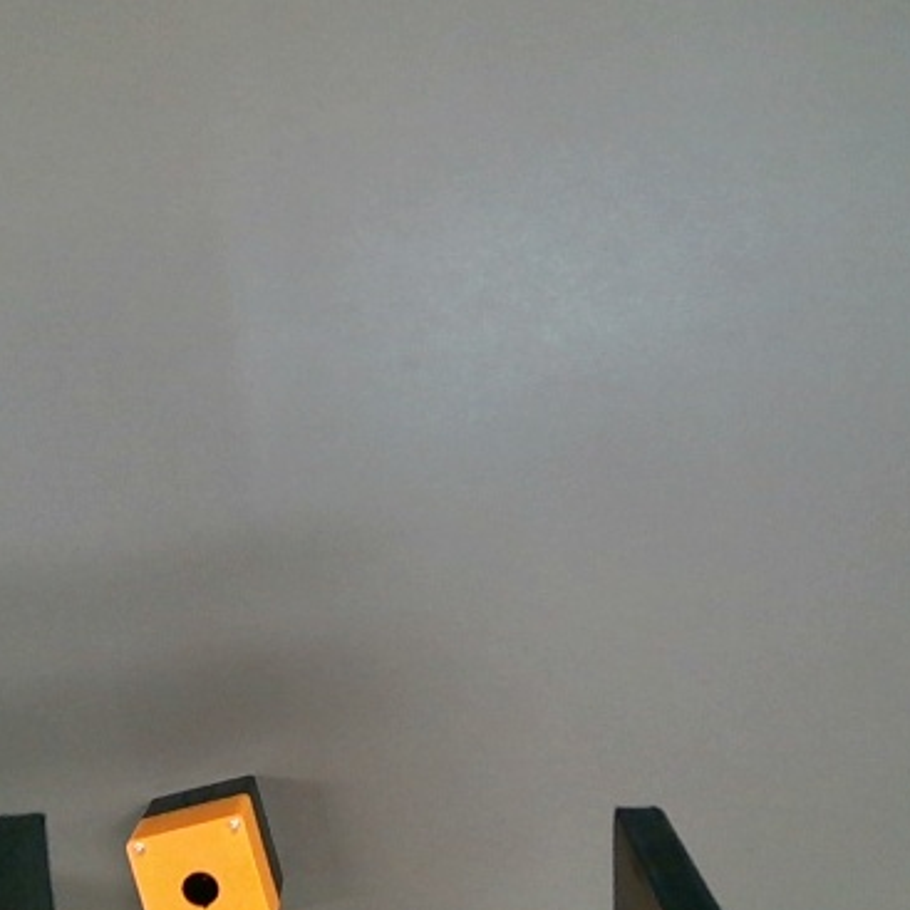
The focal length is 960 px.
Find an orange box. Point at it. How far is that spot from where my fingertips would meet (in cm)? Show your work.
Where the fingertips would meet: pixel (332, 824), depth ≈ 16.4 cm
Orange box: pixel (204, 866), depth ≈ 56.3 cm
Ahead = object depth - fingertip depth = 56.3 - 16.4 = 39.9 cm
Right of the fingertips ≈ -10.2 cm
Down from the fingertips ≈ 17.1 cm
Straight-line distance = √(ahead² + right² + down²) = √(39.9² + (-10.2)² + 17.1²) = 44.6 cm
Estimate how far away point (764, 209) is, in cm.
59.6
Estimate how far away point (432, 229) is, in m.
0.595
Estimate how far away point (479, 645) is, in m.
0.618
